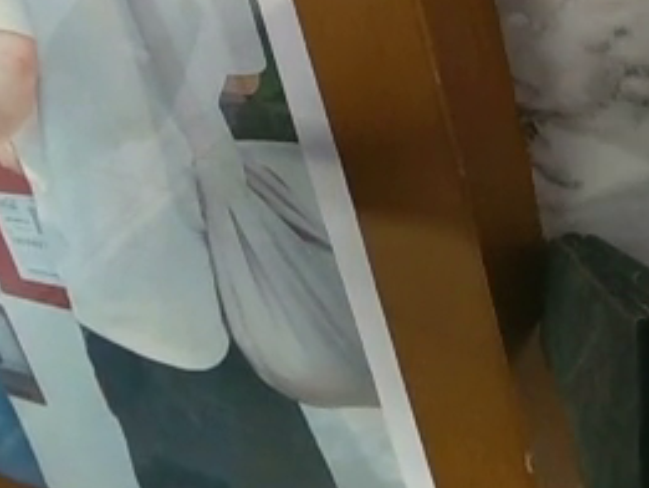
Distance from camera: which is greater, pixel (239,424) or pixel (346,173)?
pixel (239,424)
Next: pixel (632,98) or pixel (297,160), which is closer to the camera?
pixel (632,98)
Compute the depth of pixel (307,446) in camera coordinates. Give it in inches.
7.8
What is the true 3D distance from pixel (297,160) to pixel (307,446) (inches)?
2.7
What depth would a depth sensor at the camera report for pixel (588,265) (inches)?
5.1
